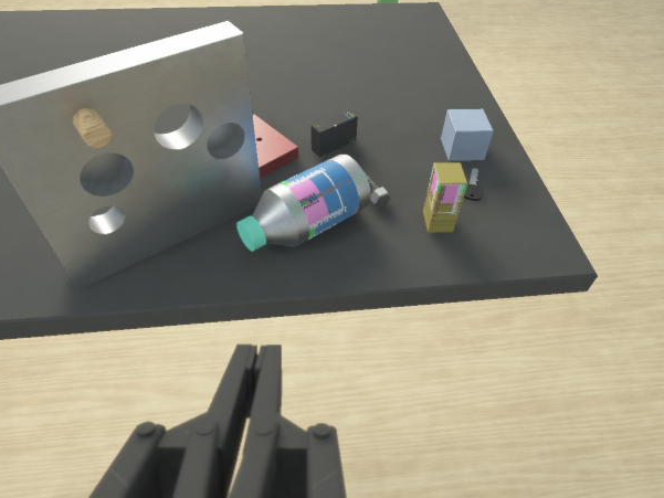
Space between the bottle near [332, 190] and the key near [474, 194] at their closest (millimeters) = 114
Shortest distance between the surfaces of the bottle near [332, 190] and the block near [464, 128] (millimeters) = 138
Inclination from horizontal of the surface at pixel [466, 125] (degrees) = 1
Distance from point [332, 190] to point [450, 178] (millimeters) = 111
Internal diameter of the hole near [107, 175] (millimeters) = 41
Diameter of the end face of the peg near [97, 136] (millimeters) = 18
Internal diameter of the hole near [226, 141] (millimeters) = 38
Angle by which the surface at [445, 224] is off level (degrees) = 90
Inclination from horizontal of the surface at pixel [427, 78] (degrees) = 0
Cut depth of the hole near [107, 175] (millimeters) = 21
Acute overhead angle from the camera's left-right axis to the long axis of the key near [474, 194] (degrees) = 74
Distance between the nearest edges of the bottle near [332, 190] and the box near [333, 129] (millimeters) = 53
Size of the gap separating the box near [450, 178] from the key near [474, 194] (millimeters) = 31
